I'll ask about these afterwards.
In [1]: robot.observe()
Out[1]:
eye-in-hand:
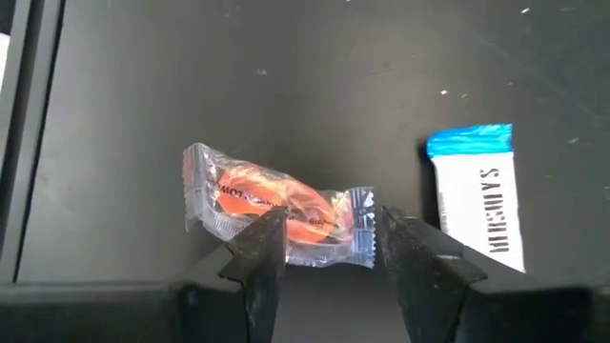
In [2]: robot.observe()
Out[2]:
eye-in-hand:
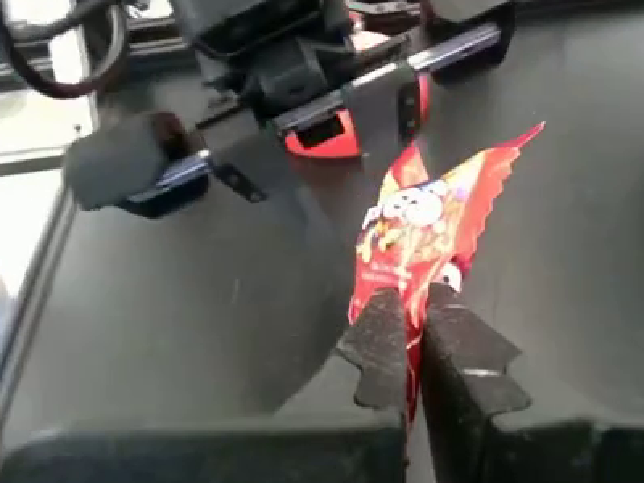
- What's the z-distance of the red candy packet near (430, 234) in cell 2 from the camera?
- approximately 112 millimetres
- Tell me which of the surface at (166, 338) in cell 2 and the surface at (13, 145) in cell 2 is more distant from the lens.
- the surface at (13, 145) in cell 2
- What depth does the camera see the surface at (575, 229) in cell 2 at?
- approximately 330 millimetres
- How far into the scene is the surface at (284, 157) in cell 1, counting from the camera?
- approximately 126 millimetres
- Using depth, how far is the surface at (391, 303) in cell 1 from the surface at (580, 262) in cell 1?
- approximately 76 millimetres
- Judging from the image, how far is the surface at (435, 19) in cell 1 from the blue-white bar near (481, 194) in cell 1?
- approximately 74 millimetres
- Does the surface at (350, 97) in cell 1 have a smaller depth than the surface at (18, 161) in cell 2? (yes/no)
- yes
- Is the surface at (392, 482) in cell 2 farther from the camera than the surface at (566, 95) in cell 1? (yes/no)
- no
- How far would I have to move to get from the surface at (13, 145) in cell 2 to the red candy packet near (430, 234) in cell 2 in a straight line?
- approximately 477 millimetres
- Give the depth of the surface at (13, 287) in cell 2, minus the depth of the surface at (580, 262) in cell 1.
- 254 millimetres
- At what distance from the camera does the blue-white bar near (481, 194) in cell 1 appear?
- approximately 112 millimetres
